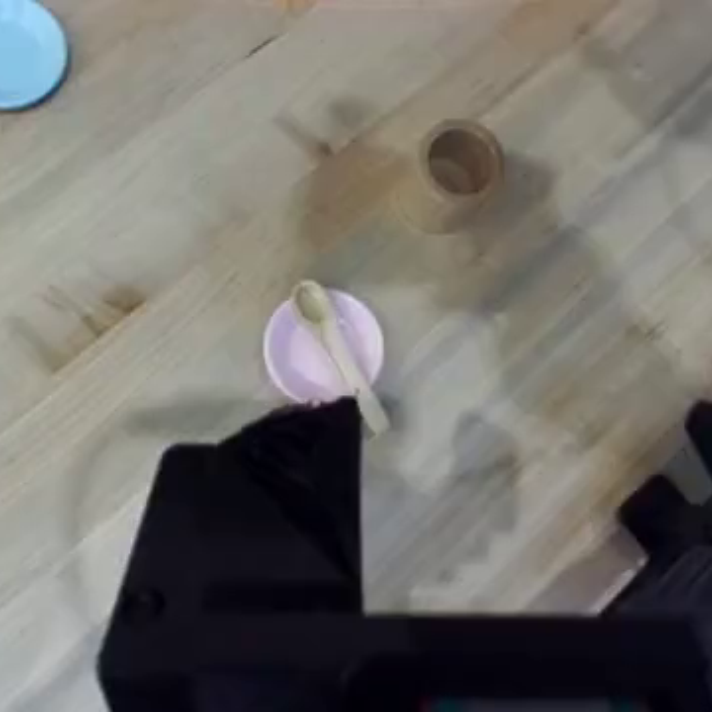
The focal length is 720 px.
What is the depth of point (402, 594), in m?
0.473
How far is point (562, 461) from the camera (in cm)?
50.2
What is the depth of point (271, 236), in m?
0.486
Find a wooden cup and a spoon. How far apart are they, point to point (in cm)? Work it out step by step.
Wooden cup: at (453, 178), depth: about 49.1 cm
Spoon: at (313, 305), depth: about 47.0 cm
Difference across the image: about 12.9 cm
Depth difference = 49.1 - 47.0 = 2.1 cm
Total distance = sqrt(difference across the image^2 + depth difference^2) = sqrt(12.9^2 + 2.1^2) = 13.1 cm
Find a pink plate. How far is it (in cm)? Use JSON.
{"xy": [303, 374], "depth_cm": 47.3}
